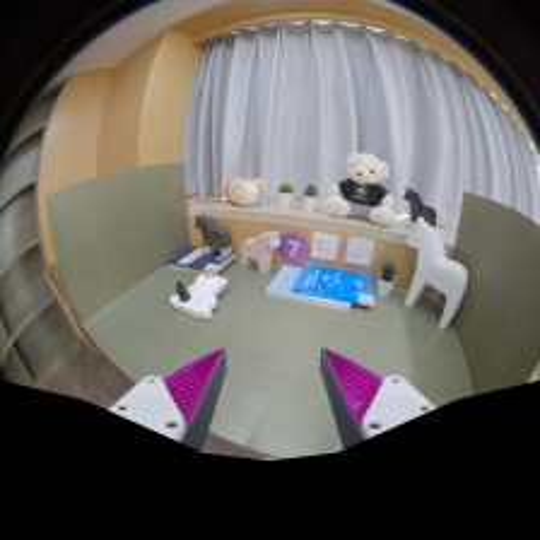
camera-to-white soft toy at (201, 297) distance ... 0.524 m
can see the teddy bear ... true
